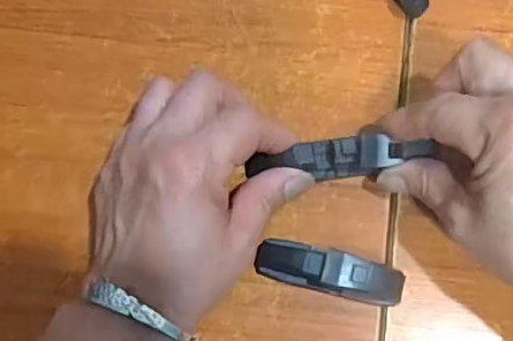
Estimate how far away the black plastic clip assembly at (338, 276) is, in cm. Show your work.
Edge pixels: (256, 253), (403, 289)
Physical size ≈ 7.7 cm
Apparent size = √((403 − 256)² + (289 − 253)²) = 151 px
Focal length ≈ 650 px
Distance = focal length × physical size ÷ apparent size = 650 × 7.7 ÷ 151 = 33.1 cm
